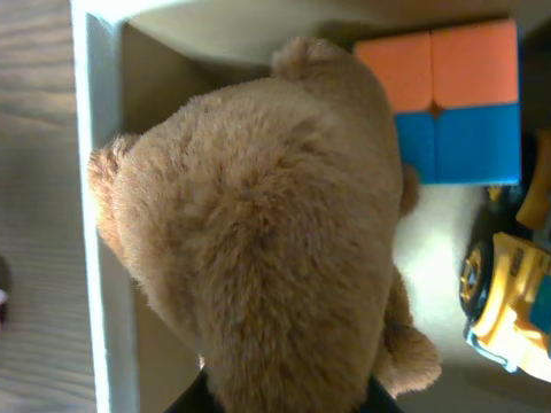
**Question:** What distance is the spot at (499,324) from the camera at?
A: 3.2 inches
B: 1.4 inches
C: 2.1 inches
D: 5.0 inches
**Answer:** D

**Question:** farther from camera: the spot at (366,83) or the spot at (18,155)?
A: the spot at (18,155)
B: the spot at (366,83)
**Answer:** A

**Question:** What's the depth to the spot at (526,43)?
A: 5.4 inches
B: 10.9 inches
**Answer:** A

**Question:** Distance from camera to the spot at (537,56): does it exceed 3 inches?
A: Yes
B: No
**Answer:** A

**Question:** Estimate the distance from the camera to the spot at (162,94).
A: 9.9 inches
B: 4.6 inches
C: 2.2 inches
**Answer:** B

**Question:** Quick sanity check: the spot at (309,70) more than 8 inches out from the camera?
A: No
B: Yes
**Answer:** A

